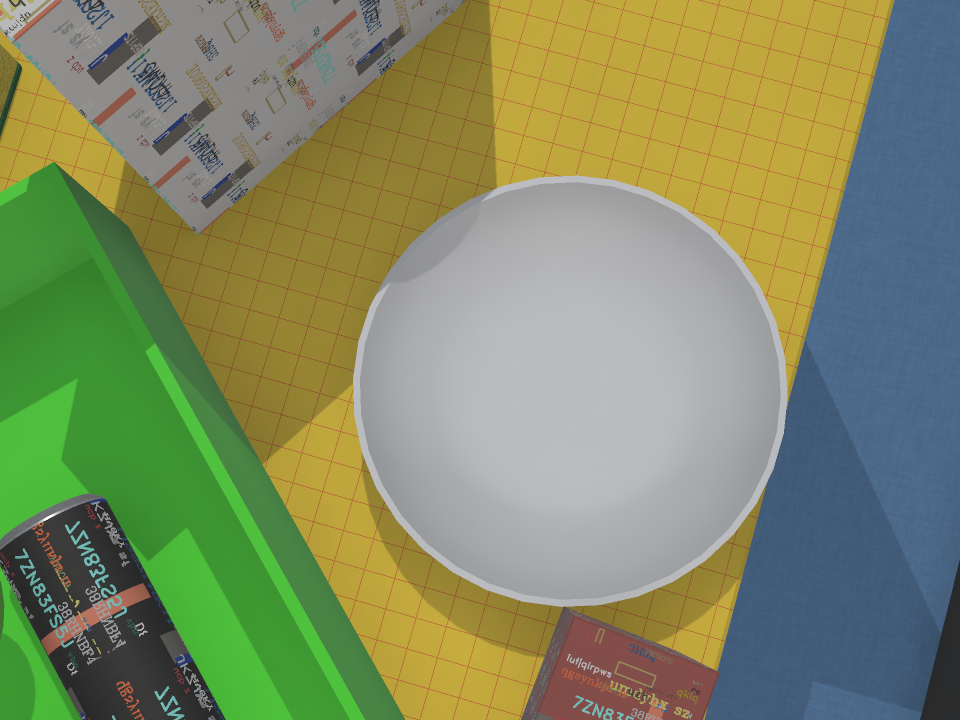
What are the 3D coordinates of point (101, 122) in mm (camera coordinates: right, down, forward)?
(-136, -85, 571)

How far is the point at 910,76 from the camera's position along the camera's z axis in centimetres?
168.9

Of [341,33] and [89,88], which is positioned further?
[341,33]

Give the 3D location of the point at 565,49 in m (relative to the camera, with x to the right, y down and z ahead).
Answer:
(0.041, -0.148, 0.758)

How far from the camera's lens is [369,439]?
69.5 cm

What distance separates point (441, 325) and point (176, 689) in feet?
0.651

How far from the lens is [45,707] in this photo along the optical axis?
721 millimetres

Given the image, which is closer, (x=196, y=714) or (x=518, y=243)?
(x=196, y=714)

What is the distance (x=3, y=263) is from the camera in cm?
69.3

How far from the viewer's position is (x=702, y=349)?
72.4cm

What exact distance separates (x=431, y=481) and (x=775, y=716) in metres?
0.993

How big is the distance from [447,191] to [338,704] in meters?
0.242

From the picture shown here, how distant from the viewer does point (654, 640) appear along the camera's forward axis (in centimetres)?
72.0

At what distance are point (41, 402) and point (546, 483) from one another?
237 mm

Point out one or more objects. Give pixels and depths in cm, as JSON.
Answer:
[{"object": "bowl", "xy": [570, 391], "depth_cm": 73.2}]

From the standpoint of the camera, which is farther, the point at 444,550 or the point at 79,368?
the point at 79,368

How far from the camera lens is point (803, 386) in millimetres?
1648

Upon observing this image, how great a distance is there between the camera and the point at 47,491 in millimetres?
734
